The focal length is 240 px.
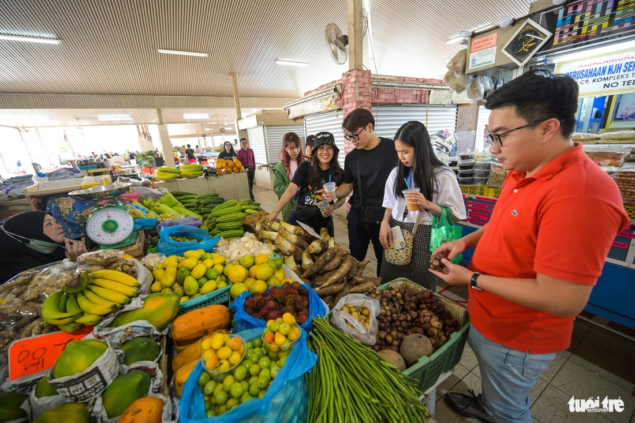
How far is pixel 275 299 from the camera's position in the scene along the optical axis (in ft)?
4.58

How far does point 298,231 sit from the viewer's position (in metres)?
2.32

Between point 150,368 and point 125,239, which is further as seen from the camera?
point 125,239

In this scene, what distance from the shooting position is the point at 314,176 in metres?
2.65

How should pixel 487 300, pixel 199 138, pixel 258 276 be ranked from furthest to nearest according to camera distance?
1. pixel 199 138
2. pixel 258 276
3. pixel 487 300

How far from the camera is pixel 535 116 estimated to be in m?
0.87

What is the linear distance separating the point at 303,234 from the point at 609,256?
8.88ft

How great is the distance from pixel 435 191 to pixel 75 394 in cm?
216

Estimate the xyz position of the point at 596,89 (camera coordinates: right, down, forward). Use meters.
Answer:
(2.95, -1.30, 2.52)

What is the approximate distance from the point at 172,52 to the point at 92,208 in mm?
9321

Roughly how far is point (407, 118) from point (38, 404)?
7.40m

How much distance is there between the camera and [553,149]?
0.90 metres

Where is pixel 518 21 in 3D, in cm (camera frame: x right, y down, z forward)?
(232, -220, 275)

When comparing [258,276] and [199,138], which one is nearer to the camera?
[258,276]

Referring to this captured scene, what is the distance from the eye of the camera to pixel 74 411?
820 millimetres

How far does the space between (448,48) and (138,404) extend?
12.7 meters

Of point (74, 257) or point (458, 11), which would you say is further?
point (458, 11)

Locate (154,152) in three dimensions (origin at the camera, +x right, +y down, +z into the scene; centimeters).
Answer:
(-976, -352, 1423)

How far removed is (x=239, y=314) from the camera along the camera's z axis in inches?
51.8

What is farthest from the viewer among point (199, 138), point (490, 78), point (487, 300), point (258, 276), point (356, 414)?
point (199, 138)

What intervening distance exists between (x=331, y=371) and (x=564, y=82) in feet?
4.60

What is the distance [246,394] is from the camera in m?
0.92

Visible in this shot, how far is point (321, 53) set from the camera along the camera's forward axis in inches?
416
